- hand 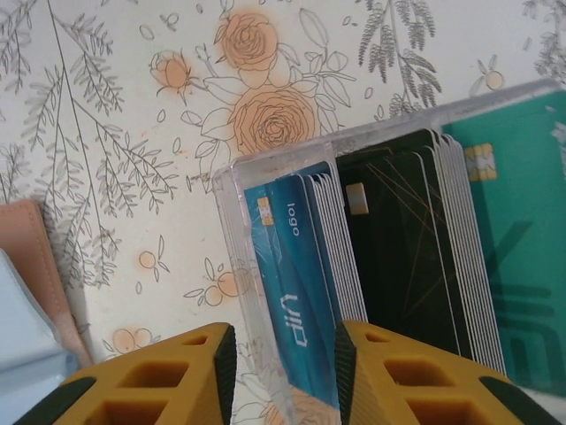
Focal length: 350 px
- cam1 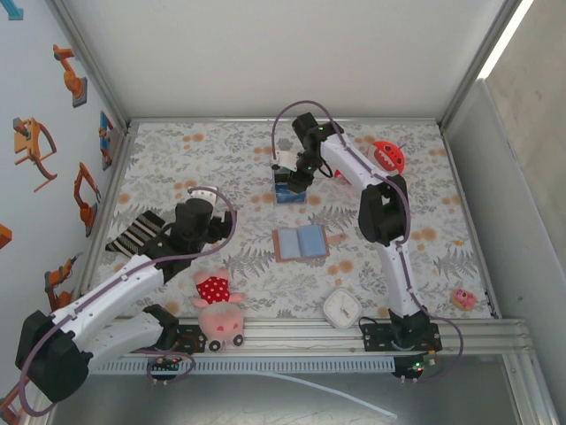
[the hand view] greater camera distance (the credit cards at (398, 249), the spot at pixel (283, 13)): the spot at pixel (283, 13)
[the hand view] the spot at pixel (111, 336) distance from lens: 0.17m
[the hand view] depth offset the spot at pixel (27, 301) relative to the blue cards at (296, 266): 0.03m
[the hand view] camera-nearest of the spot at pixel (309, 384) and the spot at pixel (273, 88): the spot at pixel (309, 384)
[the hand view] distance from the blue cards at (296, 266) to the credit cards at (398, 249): 0.04m
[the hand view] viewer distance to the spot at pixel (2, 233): 0.17m
